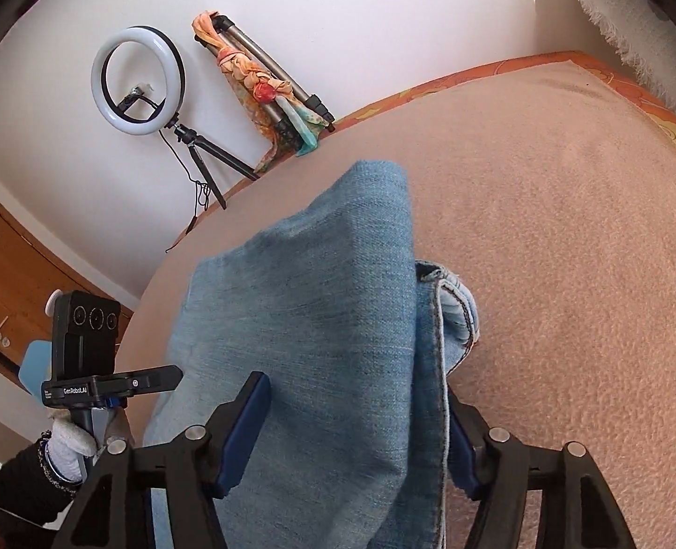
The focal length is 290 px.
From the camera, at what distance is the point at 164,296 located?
0.51 metres

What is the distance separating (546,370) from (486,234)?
86 mm

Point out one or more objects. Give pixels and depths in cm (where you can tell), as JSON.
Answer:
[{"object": "pants", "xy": [322, 331], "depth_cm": 10.0}, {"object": "wooden door", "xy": [8, 266]}, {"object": "colourful scarf", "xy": [265, 88], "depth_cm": 35.9}, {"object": "stitched hem", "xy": [453, 313], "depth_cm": 8.9}, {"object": "small tripod", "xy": [212, 175]}]

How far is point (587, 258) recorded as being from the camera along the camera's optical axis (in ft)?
0.34

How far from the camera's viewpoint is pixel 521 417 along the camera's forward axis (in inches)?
3.45

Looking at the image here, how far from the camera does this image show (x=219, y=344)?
16.2 centimetres

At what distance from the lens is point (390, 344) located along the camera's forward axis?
0.08m

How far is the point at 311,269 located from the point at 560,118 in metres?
0.25

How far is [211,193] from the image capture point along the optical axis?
723 mm

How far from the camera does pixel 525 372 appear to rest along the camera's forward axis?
0.320 ft

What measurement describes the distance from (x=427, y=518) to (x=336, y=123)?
0.55 m

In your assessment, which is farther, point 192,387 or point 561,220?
point 192,387

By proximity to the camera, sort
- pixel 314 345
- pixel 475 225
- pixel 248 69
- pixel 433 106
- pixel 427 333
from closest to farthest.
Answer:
pixel 427 333
pixel 314 345
pixel 475 225
pixel 433 106
pixel 248 69

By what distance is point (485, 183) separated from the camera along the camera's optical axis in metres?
0.17

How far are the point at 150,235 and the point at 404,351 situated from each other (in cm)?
119.3

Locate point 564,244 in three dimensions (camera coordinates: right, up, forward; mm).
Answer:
(117, 18, 116)

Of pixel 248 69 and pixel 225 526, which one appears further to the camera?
pixel 248 69

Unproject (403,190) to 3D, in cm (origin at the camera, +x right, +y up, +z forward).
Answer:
(2.3, 3.0, 9.9)
